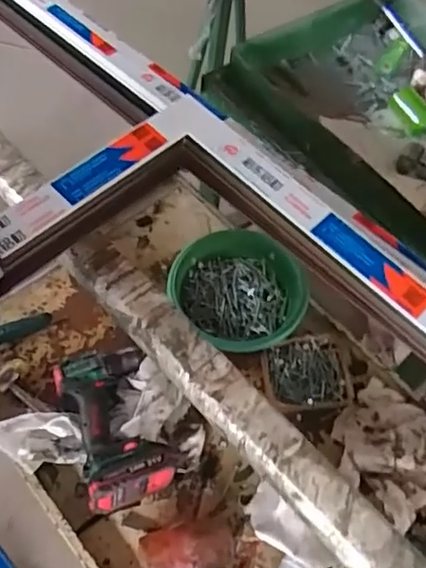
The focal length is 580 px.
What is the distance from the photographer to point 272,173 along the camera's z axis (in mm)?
737

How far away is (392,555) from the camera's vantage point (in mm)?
610

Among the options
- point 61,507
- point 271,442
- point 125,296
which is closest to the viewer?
point 271,442

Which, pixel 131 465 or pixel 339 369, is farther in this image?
pixel 339 369

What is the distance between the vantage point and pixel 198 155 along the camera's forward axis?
30.49 inches

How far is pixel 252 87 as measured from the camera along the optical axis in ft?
3.772

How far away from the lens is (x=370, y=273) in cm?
68.1

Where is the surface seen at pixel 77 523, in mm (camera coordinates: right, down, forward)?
(-191, 338, 810)

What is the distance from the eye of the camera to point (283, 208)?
0.709 metres

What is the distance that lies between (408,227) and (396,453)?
370mm

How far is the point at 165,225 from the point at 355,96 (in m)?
0.533

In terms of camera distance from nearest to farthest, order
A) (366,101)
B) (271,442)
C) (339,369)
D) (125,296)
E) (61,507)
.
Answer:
(271,442)
(125,296)
(61,507)
(339,369)
(366,101)

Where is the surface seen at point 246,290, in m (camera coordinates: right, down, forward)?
(0.057, 0.011, 1.012)

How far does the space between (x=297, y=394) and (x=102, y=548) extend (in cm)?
36.9

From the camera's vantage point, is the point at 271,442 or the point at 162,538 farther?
the point at 162,538

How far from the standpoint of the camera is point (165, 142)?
2.423 ft

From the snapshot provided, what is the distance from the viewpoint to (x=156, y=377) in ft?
2.890

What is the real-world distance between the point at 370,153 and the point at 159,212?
1.373 ft

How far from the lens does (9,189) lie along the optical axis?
825 mm

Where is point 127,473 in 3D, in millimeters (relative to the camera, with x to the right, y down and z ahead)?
(-113, 250, 761)

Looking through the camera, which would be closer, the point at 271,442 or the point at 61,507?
the point at 271,442

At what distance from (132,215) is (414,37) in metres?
0.780

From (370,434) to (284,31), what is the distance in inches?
32.25
